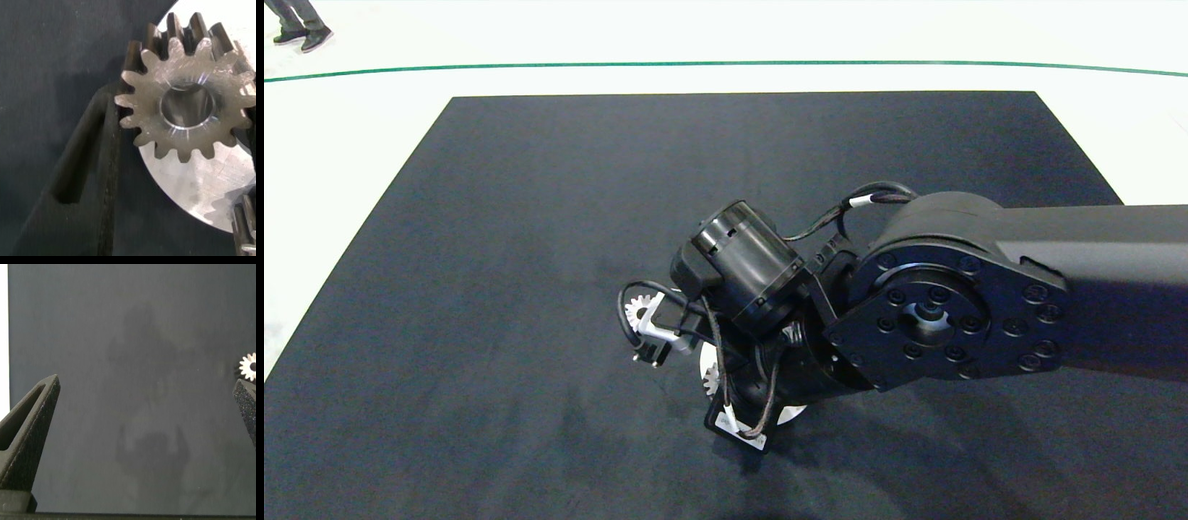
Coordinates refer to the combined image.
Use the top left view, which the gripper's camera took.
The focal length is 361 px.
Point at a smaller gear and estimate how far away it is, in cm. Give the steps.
Location: (188, 111)
Opposite edges: (128, 68), (244, 109)
Size in the image = sqrt((244 - 128)^2 + (109 - 68)^2) = 123 px
Physical size ≈ 3.5 cm
Distance = focal length * physical size / size in the image = 361 * 3.5 / 123 = 10.3 cm
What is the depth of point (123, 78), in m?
0.10
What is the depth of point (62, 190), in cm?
8.0
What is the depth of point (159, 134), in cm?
11.1
